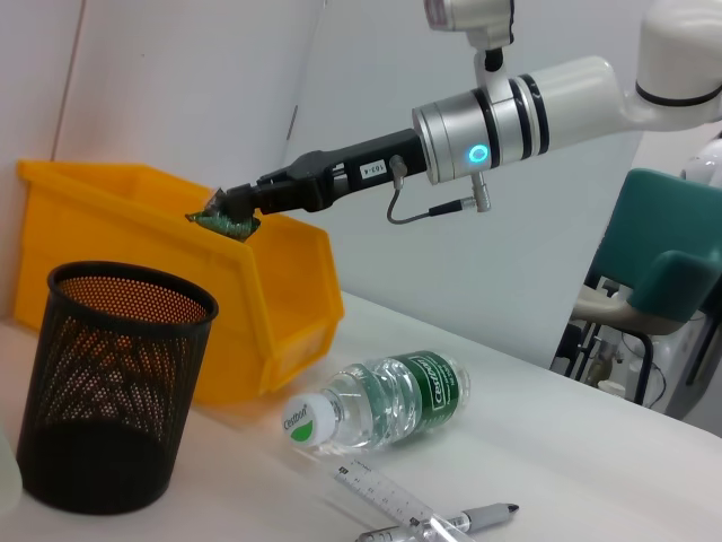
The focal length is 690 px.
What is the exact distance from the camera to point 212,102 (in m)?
0.69

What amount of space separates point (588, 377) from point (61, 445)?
2320 mm

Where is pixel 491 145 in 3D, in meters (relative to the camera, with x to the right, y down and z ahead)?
(0.099, -0.093, 0.496)

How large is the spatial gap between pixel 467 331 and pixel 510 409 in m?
0.22

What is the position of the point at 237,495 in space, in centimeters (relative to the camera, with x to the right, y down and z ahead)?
(-6.5, 12.5, 38.9)

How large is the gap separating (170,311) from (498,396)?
1.262ft

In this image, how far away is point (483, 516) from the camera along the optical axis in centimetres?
42.9

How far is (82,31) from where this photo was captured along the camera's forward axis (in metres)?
0.49

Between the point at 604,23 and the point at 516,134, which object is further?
the point at 604,23

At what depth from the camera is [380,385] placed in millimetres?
470

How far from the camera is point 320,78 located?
859 mm

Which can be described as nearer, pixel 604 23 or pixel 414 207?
pixel 604 23

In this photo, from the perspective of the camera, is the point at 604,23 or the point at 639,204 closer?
the point at 604,23

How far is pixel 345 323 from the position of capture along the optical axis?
755 millimetres

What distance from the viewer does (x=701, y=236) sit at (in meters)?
1.57

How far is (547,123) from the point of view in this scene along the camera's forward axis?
488 millimetres

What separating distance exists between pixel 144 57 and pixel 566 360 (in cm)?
221.6

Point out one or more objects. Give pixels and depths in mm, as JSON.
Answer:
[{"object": "pen holder", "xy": [108, 396], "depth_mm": 328}]
